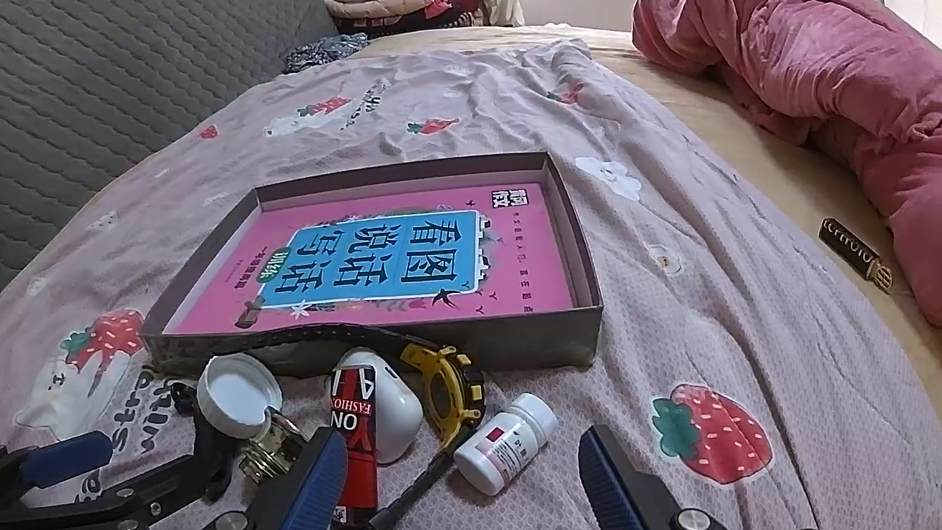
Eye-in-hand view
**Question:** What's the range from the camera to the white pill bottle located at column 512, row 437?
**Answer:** 18.8 centimeters

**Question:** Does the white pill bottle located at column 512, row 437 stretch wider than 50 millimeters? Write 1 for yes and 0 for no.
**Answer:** 0

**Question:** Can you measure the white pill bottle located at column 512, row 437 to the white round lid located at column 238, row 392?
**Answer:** 15.2 centimeters

